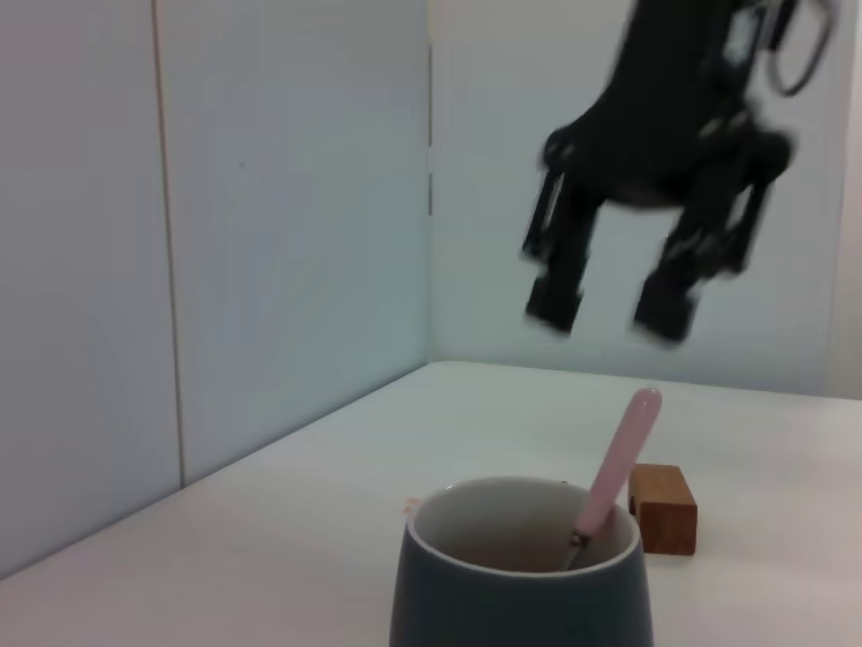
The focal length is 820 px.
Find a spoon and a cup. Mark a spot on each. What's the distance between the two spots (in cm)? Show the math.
Spoon: at (617, 457), depth ≈ 29.0 cm
Cup: at (520, 607), depth ≈ 23.3 cm
Offset across the image ≈ 5.3 cm
Depth offset = 29.0 - 23.3 = 5.7 cm
Total distance = sqrt(offset across the image^2 + depth offset^2) = sqrt(5.3^2 + 5.7^2) = 7.8 cm
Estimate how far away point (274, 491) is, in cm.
53.1
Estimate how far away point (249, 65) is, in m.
0.57
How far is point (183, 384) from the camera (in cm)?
52.6
